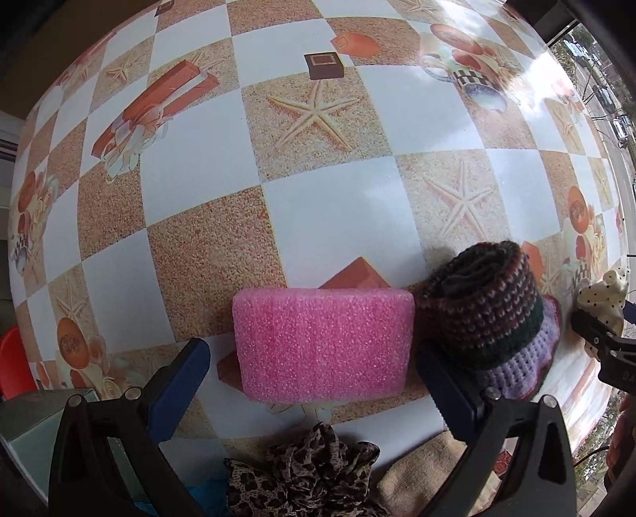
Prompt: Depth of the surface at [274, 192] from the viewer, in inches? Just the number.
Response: 4.2

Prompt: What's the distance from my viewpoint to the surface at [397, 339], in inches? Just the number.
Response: 3.6

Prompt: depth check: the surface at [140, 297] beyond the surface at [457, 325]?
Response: yes

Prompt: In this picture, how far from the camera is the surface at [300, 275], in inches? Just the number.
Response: 4.3

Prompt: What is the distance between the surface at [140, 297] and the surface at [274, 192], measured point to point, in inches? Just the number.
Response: 3.6

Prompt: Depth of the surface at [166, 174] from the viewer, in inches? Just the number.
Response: 4.1

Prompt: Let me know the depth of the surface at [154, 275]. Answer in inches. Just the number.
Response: 4.2

